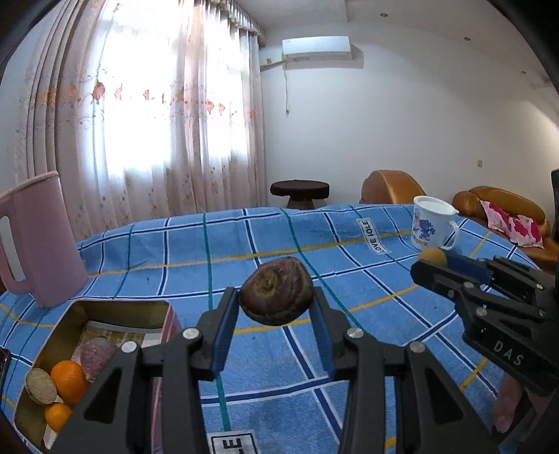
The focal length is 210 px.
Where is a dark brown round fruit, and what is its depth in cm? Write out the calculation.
Position in the image: (278, 292)
Edge pixels: (248, 315), (306, 269)
Size in pixels = √((306 − 248)² + (315 − 269)²) = 74 px
Actual size ≈ 3.9 cm
Distance = focal length × actual size ÷ size in pixels = 210 × 3.9 ÷ 74 = 11.1 cm
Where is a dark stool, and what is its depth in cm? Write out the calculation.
Position in the image: (301, 191)
Edge pixels: (273, 194), (328, 194)
Size in pixels = 328 − 273 = 55 px
Actual size ≈ 55.5 cm
Distance = focal length × actual size ÷ size in pixels = 210 × 55.5 ÷ 55 = 211.9 cm
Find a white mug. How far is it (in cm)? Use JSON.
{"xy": [433, 215], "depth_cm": 31.5}
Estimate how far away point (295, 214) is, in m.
0.401
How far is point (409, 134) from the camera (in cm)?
186.6
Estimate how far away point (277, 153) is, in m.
2.432
